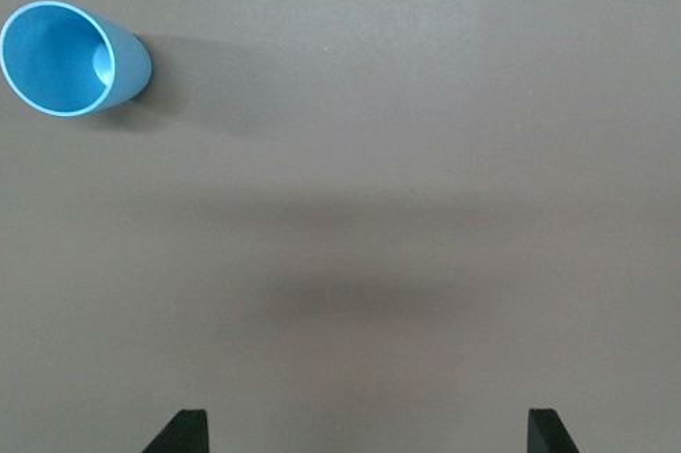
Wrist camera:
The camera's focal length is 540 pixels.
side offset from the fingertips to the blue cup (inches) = left 11
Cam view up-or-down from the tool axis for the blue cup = up
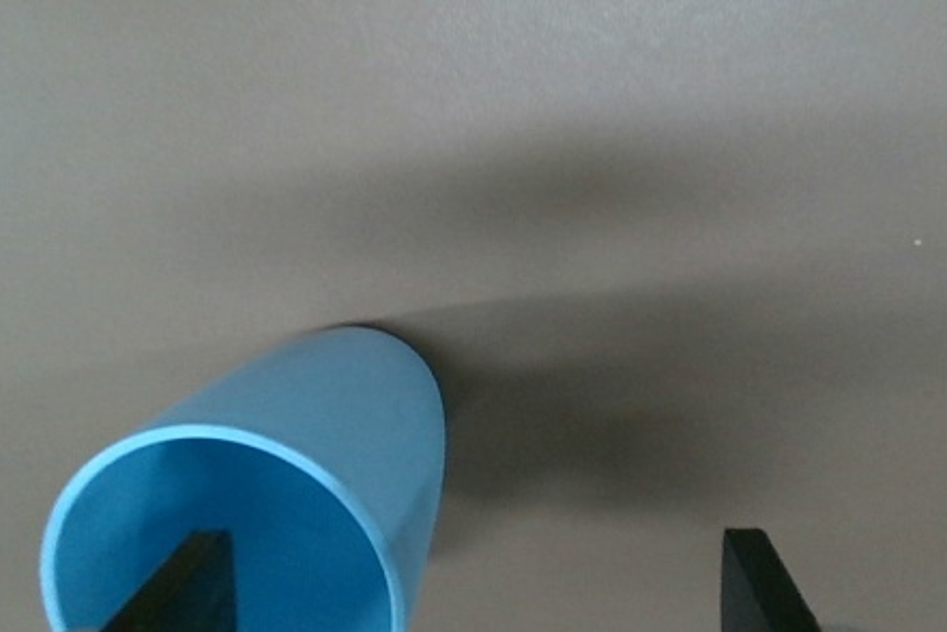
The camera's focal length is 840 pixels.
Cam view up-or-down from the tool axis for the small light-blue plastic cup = up
